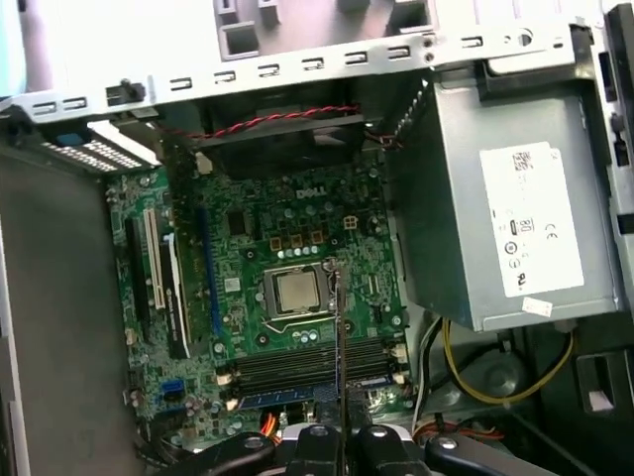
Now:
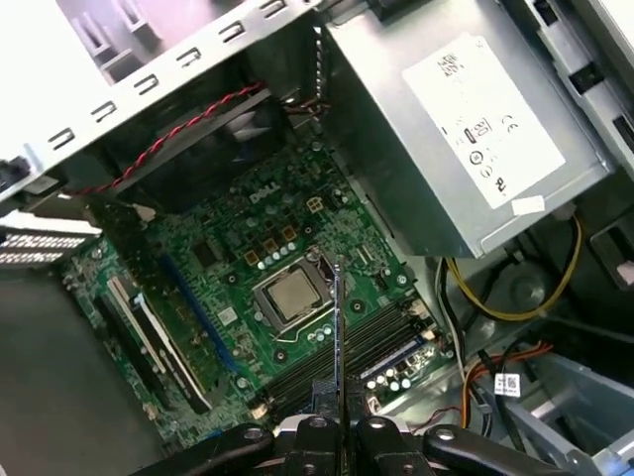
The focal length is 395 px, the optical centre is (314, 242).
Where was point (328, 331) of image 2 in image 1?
[313, 337]
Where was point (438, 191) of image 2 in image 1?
[466, 262]
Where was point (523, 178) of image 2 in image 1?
[543, 282]
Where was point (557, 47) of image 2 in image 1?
[617, 186]
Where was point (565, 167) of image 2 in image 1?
[581, 288]
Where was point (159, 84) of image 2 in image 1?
[279, 75]
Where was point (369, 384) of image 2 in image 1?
hidden
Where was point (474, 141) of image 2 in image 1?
[515, 233]
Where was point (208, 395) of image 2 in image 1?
[190, 346]
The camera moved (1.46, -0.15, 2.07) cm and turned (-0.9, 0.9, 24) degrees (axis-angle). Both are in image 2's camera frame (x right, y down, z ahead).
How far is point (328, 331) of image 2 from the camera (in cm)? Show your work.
In image 1: (313, 337)
Lens distortion: small
Corrected for the turn = (313, 337) rotated by (0.9, -0.9, -24) degrees = (344, 324)
Disparity in x = 344 - 328 = 16 px
Pixels from centre = 344 - 314 = 30 px
Depth = (focal length * move right - pixels from centre * move ahead) / disparity = (395 * 1.46 - 30 * 2.07) / 16 = (576.7 - 62.1) / 16 = 514.6 / 16 = 32.2 cm
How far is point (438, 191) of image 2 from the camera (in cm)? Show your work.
In image 1: (466, 262)
Lens distortion: small
Corrected for the turn = (466, 262) rotated by (0.9, -0.9, -24) degrees = (453, 194)
Disparity in x = 453 - 438 = 15 px
Pixels from centre = 453 - 314 = 139 px
Depth = (focal length * move right - pixels from centre * move ahead) / disparity = (395 * 1.46 - 139 * 2.07) / 15 = (576.7 - 287.73) / 15 = 288.97 / 15 = 19.3 cm
